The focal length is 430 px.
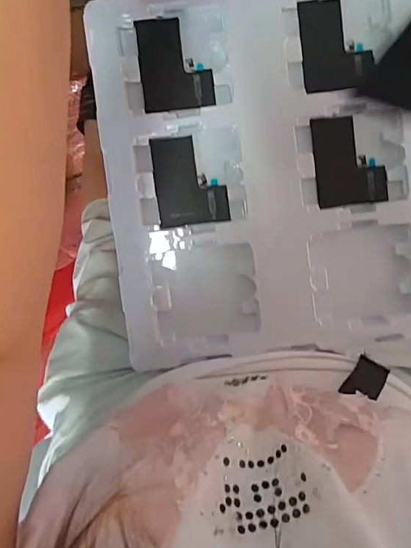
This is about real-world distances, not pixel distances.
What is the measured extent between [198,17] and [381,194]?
0.715ft

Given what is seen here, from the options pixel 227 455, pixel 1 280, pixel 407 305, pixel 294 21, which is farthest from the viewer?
pixel 407 305

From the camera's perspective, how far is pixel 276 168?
0.354 meters

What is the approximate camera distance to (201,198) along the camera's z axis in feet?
1.207

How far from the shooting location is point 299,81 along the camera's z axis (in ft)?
1.137

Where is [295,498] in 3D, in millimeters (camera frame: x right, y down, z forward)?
(38, 92, 188)

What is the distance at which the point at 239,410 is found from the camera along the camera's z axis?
0.710 ft

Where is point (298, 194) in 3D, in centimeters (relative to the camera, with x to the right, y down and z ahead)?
(8.0, -6.8, 35.8)

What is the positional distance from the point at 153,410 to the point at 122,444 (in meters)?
0.029

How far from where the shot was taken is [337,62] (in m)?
0.345

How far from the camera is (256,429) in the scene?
21.3 centimetres

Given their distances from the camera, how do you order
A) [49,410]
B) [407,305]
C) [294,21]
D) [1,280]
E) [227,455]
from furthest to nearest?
[49,410]
[407,305]
[294,21]
[227,455]
[1,280]

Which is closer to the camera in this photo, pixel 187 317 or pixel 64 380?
pixel 187 317

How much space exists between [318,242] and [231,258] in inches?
3.00

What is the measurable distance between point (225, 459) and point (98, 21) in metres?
0.336

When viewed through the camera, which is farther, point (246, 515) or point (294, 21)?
point (294, 21)

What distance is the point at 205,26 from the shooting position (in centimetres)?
34.0

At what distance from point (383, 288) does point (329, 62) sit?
0.203 m

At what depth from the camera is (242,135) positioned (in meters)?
0.352

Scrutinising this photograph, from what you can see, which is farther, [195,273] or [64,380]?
[64,380]

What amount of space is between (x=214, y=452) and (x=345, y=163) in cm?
26.4

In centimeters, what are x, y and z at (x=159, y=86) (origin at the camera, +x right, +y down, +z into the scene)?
(-3.9, -16.0, 35.2)

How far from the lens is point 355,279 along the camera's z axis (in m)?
0.375
